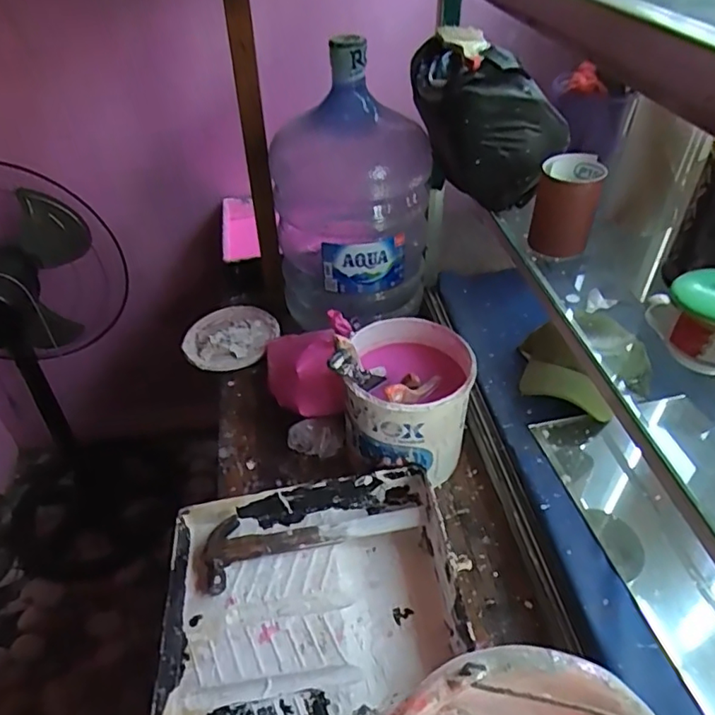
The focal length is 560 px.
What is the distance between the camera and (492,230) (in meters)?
1.269

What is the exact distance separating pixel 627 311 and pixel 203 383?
152.2 cm

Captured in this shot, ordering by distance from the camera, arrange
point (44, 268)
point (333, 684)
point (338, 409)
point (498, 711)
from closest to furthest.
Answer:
point (498, 711) < point (333, 684) < point (338, 409) < point (44, 268)

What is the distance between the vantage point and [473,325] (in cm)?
101.8

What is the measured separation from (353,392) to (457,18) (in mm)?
555

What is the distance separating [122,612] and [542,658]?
4.702 feet

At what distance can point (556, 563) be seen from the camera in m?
0.668

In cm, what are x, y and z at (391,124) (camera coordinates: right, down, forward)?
(5.4, -36.6, 88.3)

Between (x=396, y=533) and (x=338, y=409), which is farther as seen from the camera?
(x=338, y=409)

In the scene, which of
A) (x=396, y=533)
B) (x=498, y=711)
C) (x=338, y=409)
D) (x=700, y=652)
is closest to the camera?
(x=498, y=711)

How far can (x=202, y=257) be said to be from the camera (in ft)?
4.966

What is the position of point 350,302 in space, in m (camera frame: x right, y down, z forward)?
(-0.012, -0.094, 0.967)

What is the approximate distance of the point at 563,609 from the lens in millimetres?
638

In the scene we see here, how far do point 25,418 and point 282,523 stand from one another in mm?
1257

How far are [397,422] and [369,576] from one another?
0.654 ft

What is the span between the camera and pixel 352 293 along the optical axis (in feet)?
3.081

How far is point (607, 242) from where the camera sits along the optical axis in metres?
0.760

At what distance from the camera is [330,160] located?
0.917m

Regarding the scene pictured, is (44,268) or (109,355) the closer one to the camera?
(44,268)

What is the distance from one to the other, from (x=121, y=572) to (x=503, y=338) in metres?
1.196

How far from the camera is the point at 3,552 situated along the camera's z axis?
1.652 meters

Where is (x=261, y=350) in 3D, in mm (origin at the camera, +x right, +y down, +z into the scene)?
(-179, -12, 1042)

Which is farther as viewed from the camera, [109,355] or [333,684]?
[109,355]
